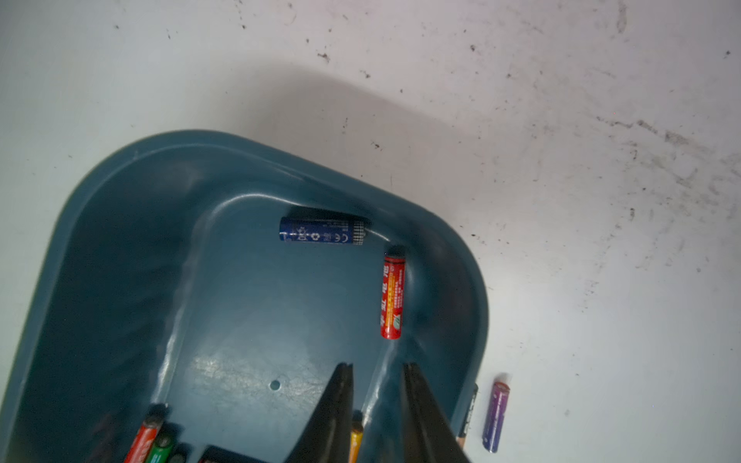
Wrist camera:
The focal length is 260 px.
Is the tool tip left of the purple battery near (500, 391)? yes
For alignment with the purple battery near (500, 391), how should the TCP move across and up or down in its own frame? right by 8.9 cm and down by 8.8 cm
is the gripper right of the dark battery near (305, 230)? yes
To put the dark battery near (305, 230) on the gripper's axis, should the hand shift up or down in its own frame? up
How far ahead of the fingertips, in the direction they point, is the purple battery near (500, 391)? 5.4 cm
